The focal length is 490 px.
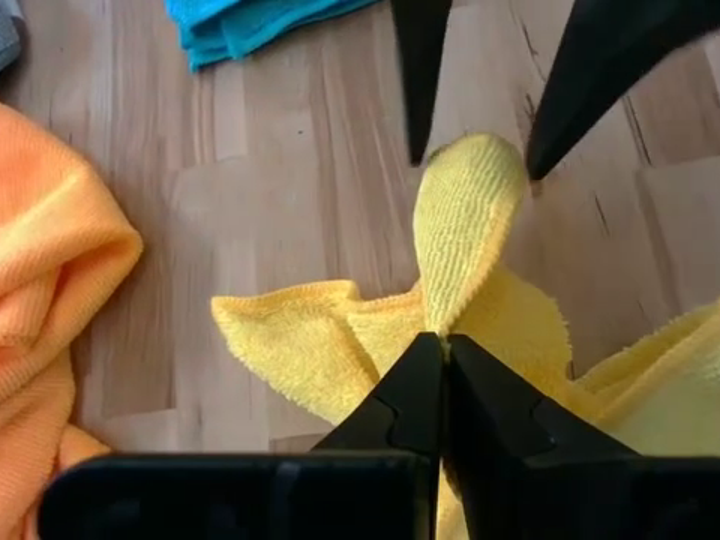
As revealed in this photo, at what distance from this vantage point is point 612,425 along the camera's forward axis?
0.154m

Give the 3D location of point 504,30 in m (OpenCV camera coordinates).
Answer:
(0.071, -0.117, 0.232)

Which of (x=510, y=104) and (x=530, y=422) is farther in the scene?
(x=510, y=104)

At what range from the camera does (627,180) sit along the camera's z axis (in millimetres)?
202

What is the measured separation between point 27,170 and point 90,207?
0.045 metres

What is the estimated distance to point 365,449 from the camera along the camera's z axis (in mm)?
59

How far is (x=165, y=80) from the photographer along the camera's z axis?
0.900 feet

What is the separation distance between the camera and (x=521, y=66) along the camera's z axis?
226 mm

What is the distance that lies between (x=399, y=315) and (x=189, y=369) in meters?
0.105

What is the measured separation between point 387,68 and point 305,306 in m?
0.126

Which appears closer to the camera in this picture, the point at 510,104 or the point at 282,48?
the point at 510,104

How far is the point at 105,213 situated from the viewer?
0.235 m

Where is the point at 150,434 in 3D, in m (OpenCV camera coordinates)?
(-0.095, 0.076, 0.231)

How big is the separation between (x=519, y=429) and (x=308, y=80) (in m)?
0.229

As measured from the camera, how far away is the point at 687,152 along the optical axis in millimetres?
198

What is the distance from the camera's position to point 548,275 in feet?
0.663

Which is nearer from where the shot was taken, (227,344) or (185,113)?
(227,344)
